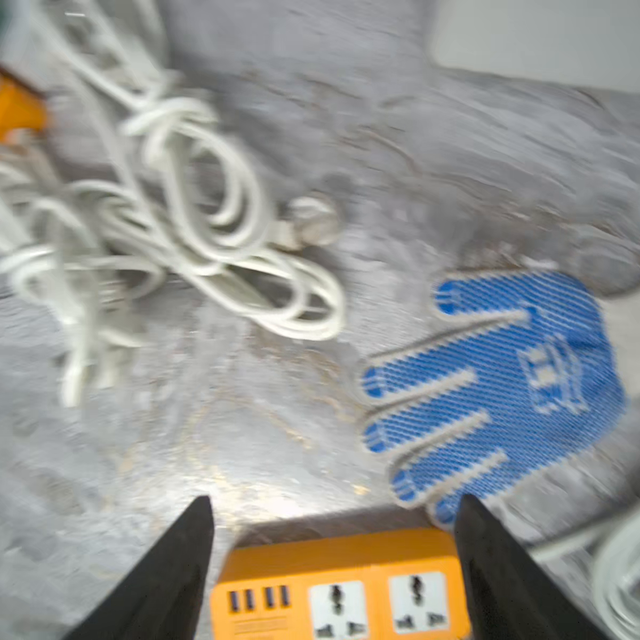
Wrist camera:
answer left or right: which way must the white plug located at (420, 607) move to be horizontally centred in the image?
left

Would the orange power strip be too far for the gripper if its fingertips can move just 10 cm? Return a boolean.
True

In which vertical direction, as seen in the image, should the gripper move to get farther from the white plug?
up

